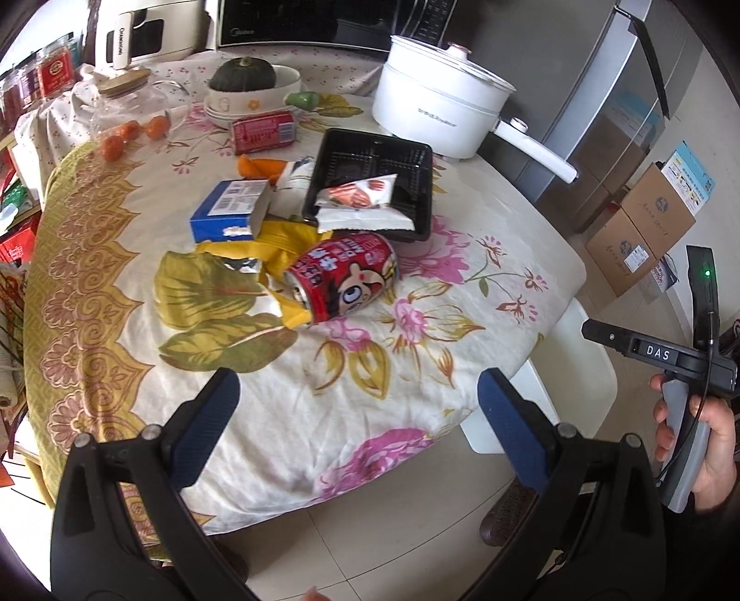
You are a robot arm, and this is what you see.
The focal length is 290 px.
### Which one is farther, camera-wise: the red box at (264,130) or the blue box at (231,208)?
Between the red box at (264,130) and the blue box at (231,208), the one lying at greater depth is the red box.

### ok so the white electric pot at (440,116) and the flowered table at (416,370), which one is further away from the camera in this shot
When the white electric pot at (440,116) and the flowered table at (416,370) are compared by camera distance, the farther is the white electric pot.

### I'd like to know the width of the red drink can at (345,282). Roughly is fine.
For the red drink can at (345,282), the width is 0.06m.

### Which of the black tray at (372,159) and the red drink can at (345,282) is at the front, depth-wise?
Comparing the black tray at (372,159) and the red drink can at (345,282), the smaller distance from the camera belongs to the red drink can.

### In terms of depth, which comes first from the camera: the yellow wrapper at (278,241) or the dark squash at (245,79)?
Between the dark squash at (245,79) and the yellow wrapper at (278,241), the nearer to the camera turns out to be the yellow wrapper.

